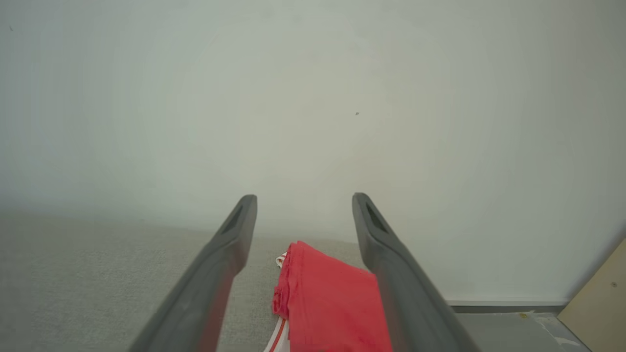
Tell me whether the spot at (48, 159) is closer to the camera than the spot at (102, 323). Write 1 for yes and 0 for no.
0
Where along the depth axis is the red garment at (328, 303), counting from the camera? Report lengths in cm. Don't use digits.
twenty-five centimetres
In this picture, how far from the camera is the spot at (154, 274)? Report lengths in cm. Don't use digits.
twenty-eight centimetres
